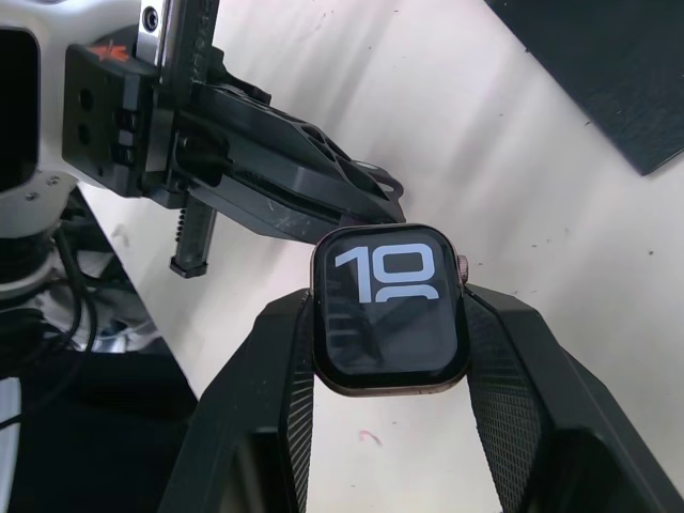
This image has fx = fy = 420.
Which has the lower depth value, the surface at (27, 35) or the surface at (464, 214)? In the depth comparison of the surface at (27, 35) and the surface at (464, 214), the closer one is the surface at (27, 35).
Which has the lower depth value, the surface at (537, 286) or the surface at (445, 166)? In the depth comparison of the surface at (537, 286) and the surface at (445, 166), the closer one is the surface at (537, 286).
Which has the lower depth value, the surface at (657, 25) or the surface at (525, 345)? In the depth comparison of the surface at (657, 25) and the surface at (525, 345), the closer one is the surface at (525, 345).
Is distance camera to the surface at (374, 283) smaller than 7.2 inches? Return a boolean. true
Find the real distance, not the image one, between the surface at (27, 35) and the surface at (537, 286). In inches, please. The surface at (27, 35) and the surface at (537, 286) are 6.6 inches apart.
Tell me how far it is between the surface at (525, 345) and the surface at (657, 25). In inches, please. The direct distance between the surface at (525, 345) and the surface at (657, 25) works out to 5.0 inches.
